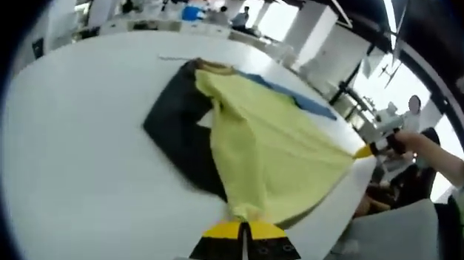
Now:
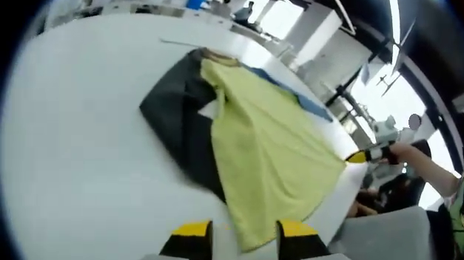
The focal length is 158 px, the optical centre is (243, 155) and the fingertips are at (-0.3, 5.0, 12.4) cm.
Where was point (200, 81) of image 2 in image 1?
[196, 93]
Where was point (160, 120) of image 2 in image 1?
[162, 135]
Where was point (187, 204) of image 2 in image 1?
[193, 210]
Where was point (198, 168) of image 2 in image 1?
[200, 177]
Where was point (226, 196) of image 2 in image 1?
[229, 202]
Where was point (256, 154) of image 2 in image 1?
[254, 159]
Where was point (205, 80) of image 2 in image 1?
[200, 91]
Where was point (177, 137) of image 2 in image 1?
[178, 149]
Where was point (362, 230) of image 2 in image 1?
[370, 229]
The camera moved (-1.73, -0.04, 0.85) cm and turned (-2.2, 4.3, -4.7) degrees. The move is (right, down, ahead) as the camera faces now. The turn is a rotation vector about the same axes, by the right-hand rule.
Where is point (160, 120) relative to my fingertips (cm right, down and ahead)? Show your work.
Same point in image 1: (162, 135)
Lens distortion: noticeable, but triangulation still works here
With the camera's turn undone = (162, 135) rotated by (2.2, -4.3, 4.7) degrees = (148, 120)
Disparity in x = 148 - 160 = -12 px
Pixels from centre = 148 - 243 = -95 px
Depth = (focal length * move right - pixels from centre * move ahead) / disparity = (158 * (-1.73) - (-95) * 0.85) / (-12) = (-273.34 - (-80.75)) / (-12) = -192.59 / (-12) = 16.0 cm
Right of the camera ≈ -9.4 cm
Down from the camera ≈ -4.0 cm
From the fingertips = (right, down, depth) - fingertips = (-9.4, -4.0, 16.0) - (-0.3, 5.0, 12.4) = (-9.1, -9.0, 3.6) cm
Between the fingers? no
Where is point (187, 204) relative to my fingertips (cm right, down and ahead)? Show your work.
Same point in image 1: (193, 210)
Lens distortion: too large to triangulate
Depth ≈ 13.0 cm
Right of the camera ≈ -5.0 cm
Down from the camera ≈ 4.4 cm
From the fingertips = (right, down, depth) - fingertips = (-5.0, 4.4, 13.0) - (-0.3, 5.0, 12.4) = (-4.7, -0.6, 0.6) cm
Between the fingers? maybe
